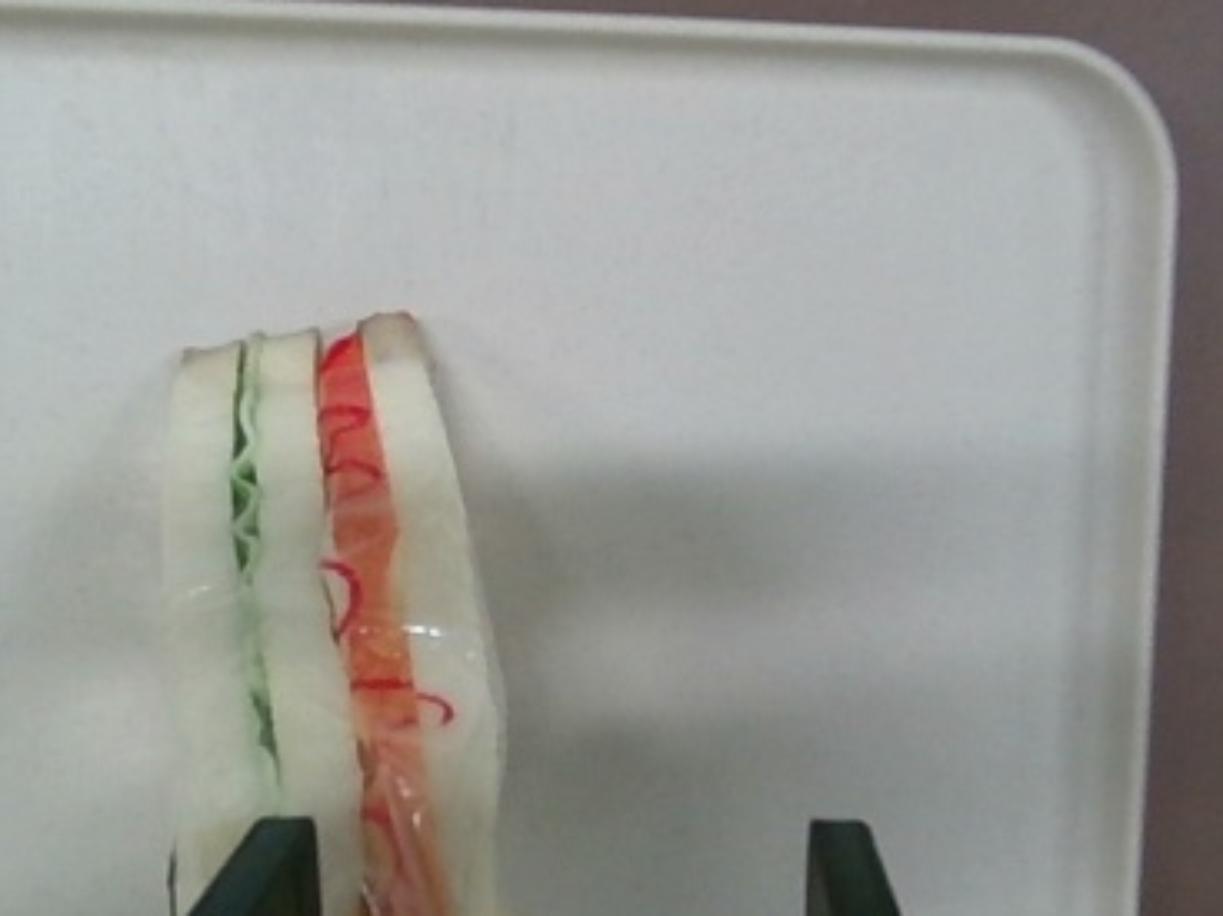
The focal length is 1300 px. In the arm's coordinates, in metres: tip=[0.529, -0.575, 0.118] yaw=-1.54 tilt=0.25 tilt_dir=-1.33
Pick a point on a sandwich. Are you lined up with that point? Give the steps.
Sandwich: at (341, 711)
Going straight down, the gripper lands at: (515, 742)
Gap right in the picture ≈ -0.027 m
Gap up in the picture ≈ 0.007 m
Picture right, in the arm's axes = (cos(yaw), sin(yaw)) = (cos(-1.54), sin(-1.54)) = (0.031, -1.000)
Picture up, in the arm's axes = (-sin(yaw), cos(yaw)) = (1.000, 0.031)
Move = gap right × picture right + gap up × picture up = -0.027 × (0.031, -1.000) + 0.007 × (1.000, 0.031) = (0.006, 0.027) m
New position = tip + move = (0.529, -0.575) + (0.006, 0.027) = (0.535, -0.548) m
Distance to move = √(0.006² + 0.027²) = 0.028 m
Lined up (within 0.02 m)? 0.028 ≥ 0.02, so no
